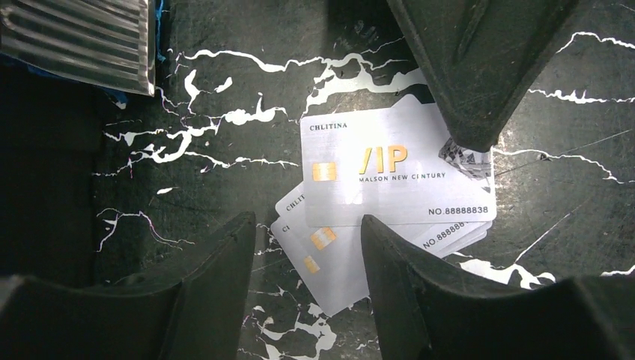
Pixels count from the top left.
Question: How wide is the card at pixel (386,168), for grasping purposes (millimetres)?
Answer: roughly 54 mm

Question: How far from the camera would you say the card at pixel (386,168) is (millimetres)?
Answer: roughly 151 mm

